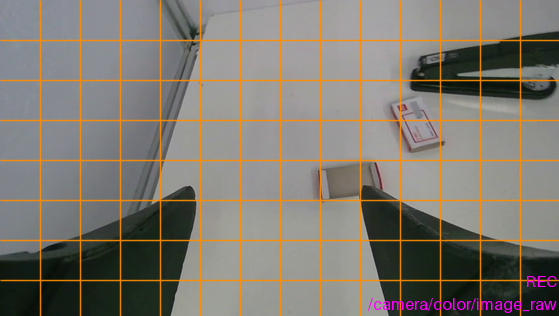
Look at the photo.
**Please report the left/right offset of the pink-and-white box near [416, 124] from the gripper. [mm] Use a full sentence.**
The left/right gap between the gripper fingers and the pink-and-white box near [416, 124] measures 164 mm right.

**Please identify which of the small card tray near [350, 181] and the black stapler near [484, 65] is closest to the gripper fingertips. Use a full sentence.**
If you compare the small card tray near [350, 181] and the black stapler near [484, 65], the one nearest the gripper jaws is the small card tray.

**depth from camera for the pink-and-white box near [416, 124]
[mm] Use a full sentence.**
The distance between the camera and the pink-and-white box near [416, 124] comes out to 337 mm.

